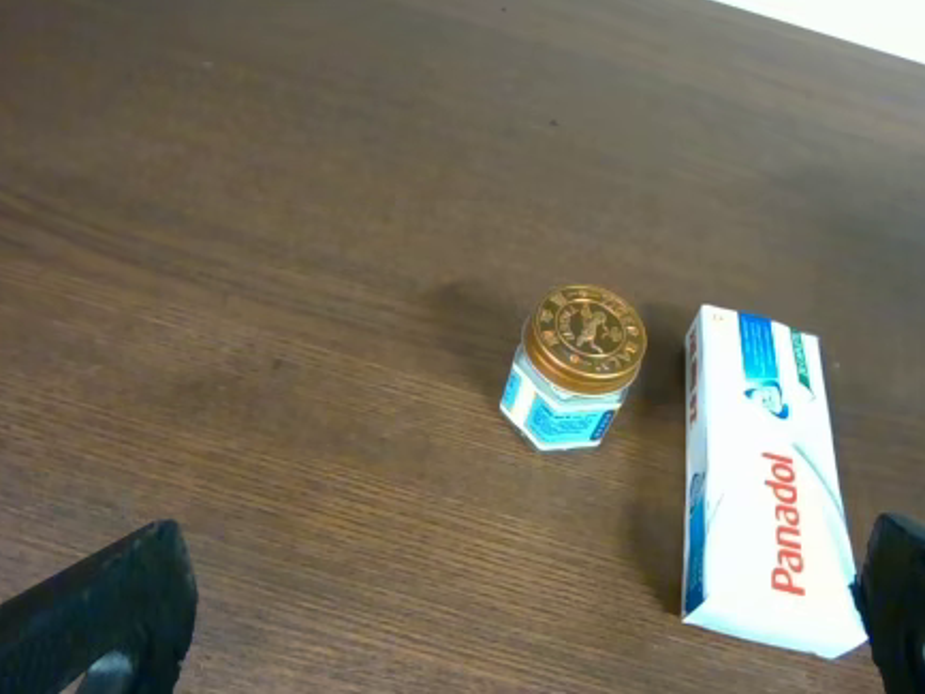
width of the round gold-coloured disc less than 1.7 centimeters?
no

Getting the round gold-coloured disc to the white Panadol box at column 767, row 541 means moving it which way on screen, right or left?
right

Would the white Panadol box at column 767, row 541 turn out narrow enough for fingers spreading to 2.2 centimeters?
no

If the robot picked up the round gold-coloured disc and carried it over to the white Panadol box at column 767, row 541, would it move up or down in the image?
down

